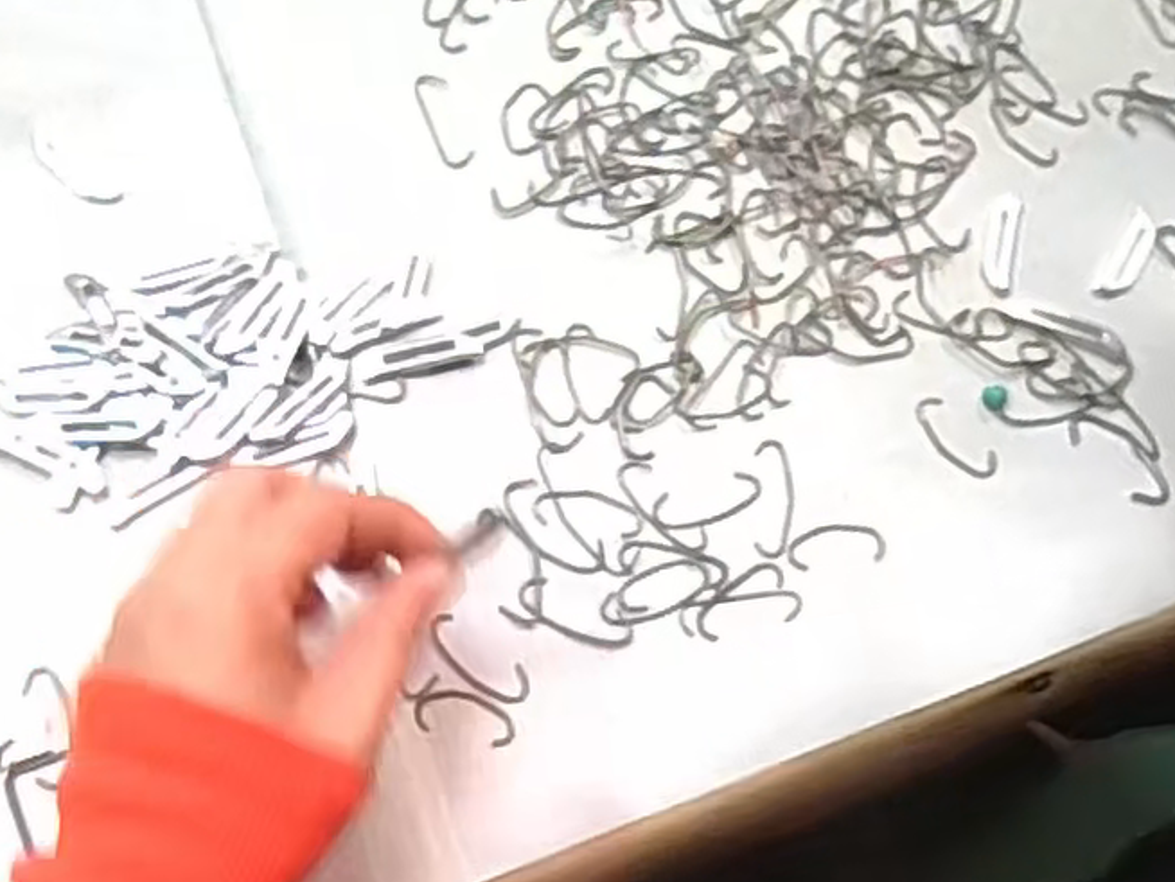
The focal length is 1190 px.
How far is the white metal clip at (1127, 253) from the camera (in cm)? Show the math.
Edges: (1151, 218), (1098, 297)
Real span ≈ 3.5 cm
Apparent span = √((1151 − 1098)² + (297 − 218)²) = 95 px
Depth = focal length × real span ÷ apparent span = 1190 × 3.5 ÷ 95 = 43.8 cm
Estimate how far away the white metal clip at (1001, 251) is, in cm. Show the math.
Edges: (1008, 195), (996, 294)
Real span ≈ 3.6 cm
Apparent span = √((1008 − 996)² + (294 − 195)²) = 100 px
Depth = focal length × real span ÷ apparent span = 1190 × 3.6 ÷ 100 = 42.8 cm
